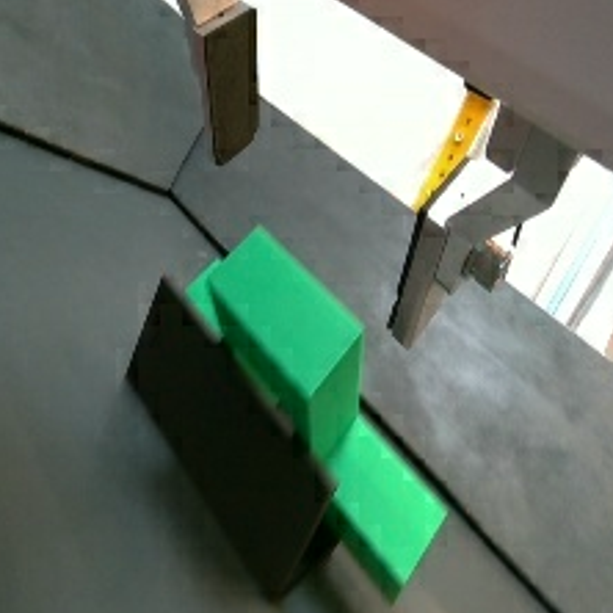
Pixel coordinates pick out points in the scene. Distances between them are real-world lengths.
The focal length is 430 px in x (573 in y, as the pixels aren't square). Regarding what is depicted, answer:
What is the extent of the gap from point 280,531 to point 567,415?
331 millimetres

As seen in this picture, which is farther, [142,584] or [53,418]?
[53,418]

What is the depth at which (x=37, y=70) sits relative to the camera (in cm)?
40.3

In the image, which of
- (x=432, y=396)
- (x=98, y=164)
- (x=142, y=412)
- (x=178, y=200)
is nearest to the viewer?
(x=142, y=412)

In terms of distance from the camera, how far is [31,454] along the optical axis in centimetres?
16.0

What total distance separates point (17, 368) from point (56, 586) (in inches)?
3.49

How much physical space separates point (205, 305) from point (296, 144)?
380 mm

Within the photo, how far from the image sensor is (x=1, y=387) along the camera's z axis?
0.174m

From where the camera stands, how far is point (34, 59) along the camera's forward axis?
0.402 metres

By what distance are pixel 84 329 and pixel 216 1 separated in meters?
0.165

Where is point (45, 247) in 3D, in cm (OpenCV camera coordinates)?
(-17.4, -3.0, 27.8)

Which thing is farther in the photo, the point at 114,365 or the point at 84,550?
the point at 114,365

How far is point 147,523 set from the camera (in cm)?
17.0

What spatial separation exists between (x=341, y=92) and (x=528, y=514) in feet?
1.976

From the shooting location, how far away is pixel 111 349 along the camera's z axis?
24.1 centimetres

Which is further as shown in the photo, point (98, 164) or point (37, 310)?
point (98, 164)

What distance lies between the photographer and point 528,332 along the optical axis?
442mm

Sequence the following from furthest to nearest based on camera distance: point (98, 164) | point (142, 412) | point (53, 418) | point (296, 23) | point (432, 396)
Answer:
point (296, 23) > point (98, 164) > point (432, 396) > point (142, 412) > point (53, 418)

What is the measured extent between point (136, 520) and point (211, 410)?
48mm

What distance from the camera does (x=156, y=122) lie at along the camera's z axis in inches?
20.95

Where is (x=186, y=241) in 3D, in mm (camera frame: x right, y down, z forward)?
(-131, -53, 466)

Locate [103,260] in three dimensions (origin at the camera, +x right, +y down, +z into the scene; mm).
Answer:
(-151, -26, 314)

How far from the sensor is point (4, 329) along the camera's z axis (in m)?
0.199
